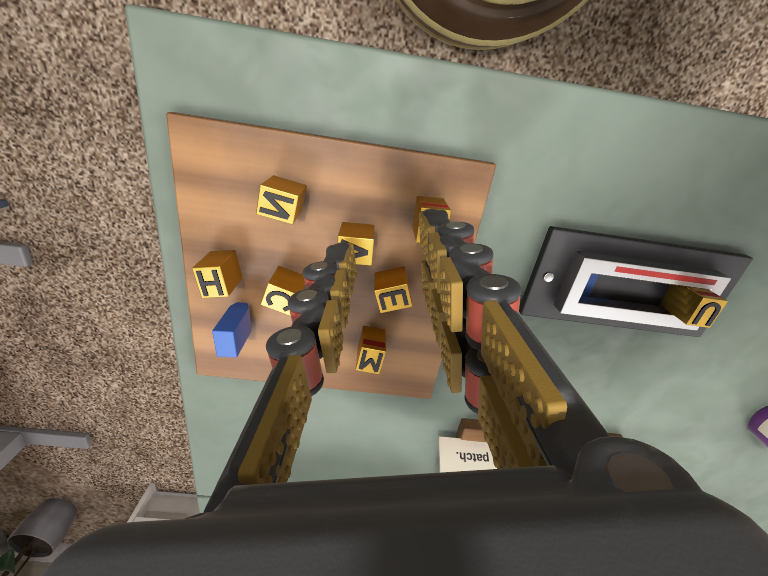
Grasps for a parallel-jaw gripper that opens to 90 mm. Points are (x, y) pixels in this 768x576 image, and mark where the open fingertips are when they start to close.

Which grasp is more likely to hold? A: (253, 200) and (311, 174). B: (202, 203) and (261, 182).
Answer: A

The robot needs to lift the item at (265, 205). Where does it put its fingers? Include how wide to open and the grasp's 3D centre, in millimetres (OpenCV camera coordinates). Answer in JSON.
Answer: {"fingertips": [[249, 185], [320, 205]], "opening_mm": 44, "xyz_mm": [-61, -58, 227]}

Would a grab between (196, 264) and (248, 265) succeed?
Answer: Yes

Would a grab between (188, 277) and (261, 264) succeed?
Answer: Yes

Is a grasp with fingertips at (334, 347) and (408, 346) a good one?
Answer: Yes

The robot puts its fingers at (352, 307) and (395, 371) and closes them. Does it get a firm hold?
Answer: Yes

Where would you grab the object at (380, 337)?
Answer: [[345, 340], [397, 345]]

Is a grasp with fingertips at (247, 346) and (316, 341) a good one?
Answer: No

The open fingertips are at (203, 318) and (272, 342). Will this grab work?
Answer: Yes

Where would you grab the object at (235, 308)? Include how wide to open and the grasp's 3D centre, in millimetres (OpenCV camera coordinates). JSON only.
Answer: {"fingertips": [[215, 319], [264, 321]], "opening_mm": 36, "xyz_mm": [-106, 24, 267]}

